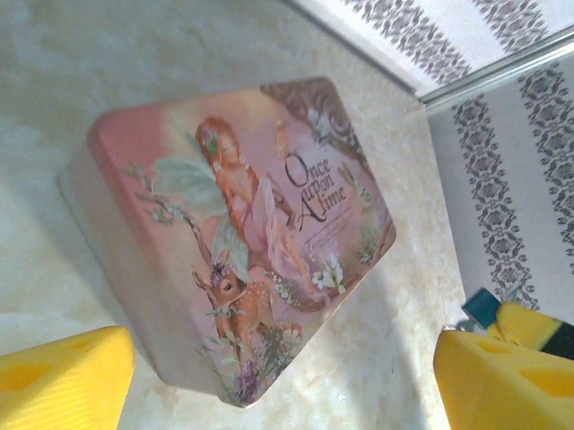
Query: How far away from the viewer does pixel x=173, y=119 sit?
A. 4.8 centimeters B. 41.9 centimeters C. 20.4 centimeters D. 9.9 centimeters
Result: C. 20.4 centimeters
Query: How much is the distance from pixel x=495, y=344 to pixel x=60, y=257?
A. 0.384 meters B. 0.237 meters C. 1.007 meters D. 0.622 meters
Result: B. 0.237 meters
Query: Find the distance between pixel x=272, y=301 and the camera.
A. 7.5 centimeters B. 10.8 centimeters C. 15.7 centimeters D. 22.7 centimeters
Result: D. 22.7 centimeters
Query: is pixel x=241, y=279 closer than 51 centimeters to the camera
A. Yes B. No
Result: A. Yes
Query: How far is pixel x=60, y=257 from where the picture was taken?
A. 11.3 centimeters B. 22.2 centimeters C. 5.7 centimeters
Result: B. 22.2 centimeters
